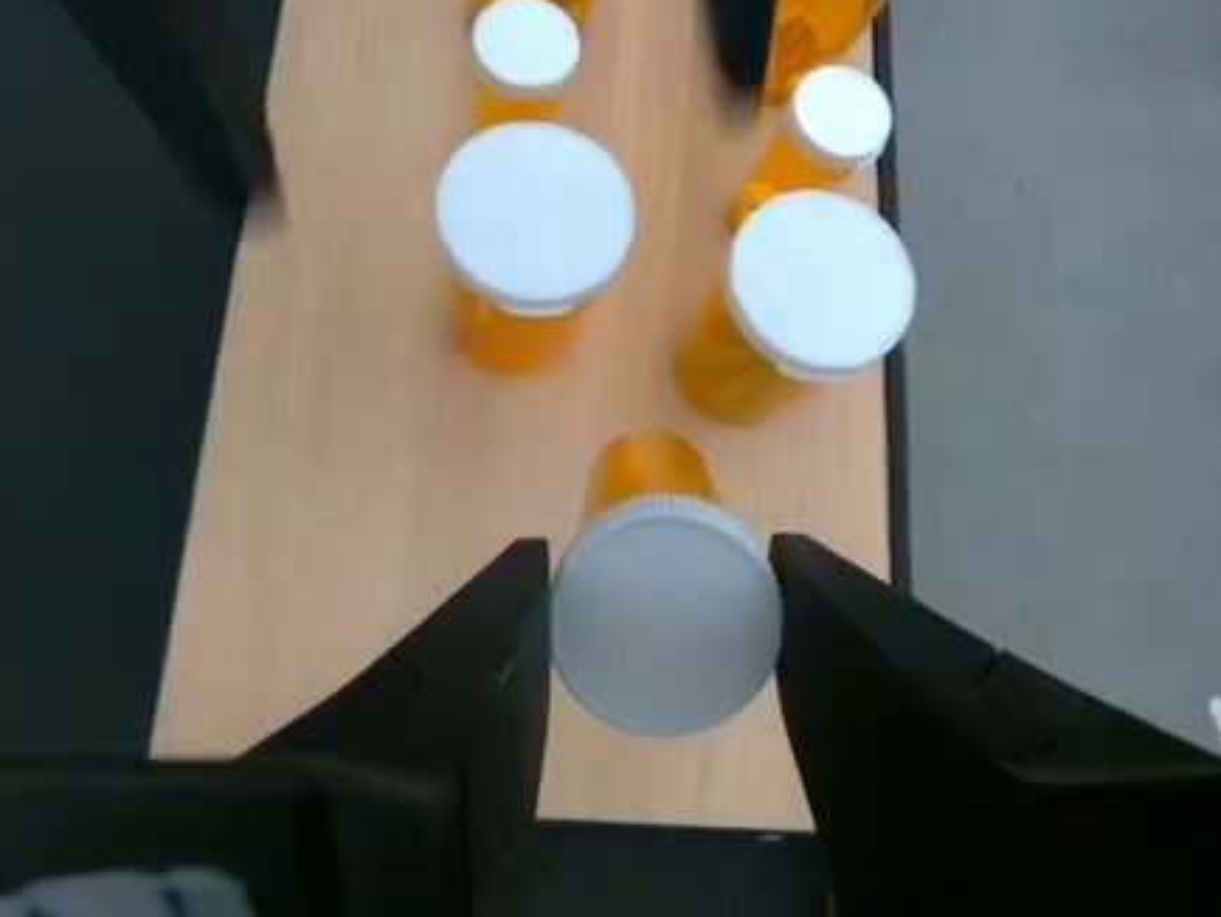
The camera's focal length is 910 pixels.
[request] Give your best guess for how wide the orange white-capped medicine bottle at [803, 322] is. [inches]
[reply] about 1.5 in
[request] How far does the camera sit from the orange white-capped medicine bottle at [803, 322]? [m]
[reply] about 0.209 m
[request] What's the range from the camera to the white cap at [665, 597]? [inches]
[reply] about 3.9 in
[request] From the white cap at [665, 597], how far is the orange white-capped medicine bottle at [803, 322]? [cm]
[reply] about 12.6 cm
